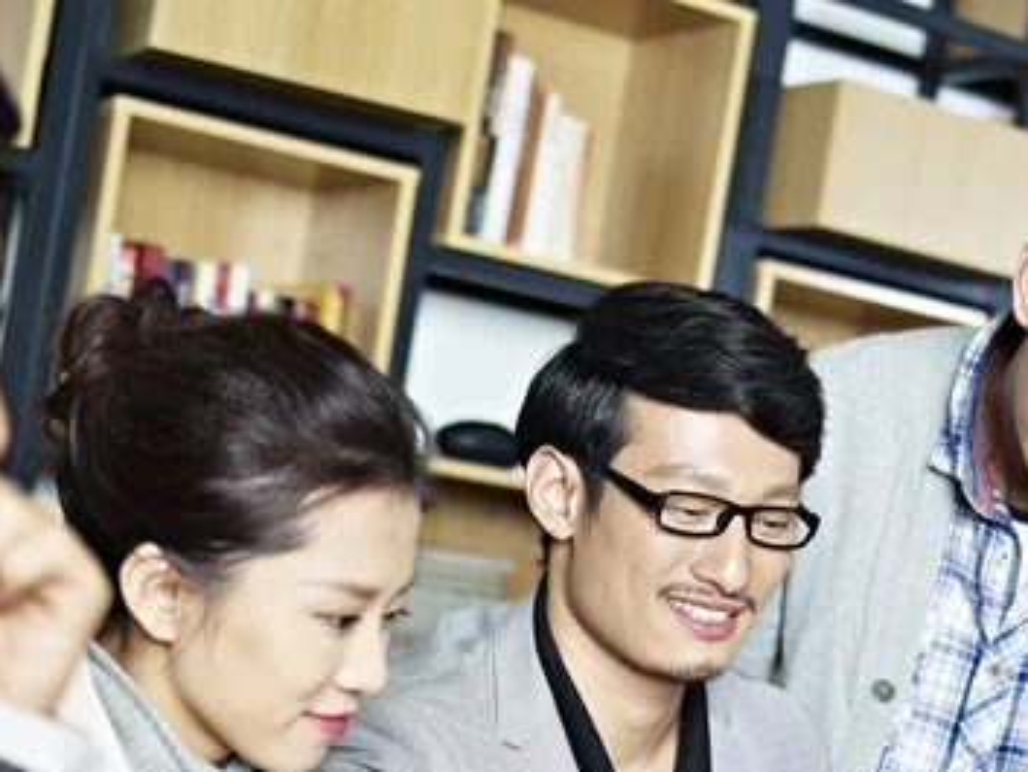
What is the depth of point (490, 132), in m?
3.965
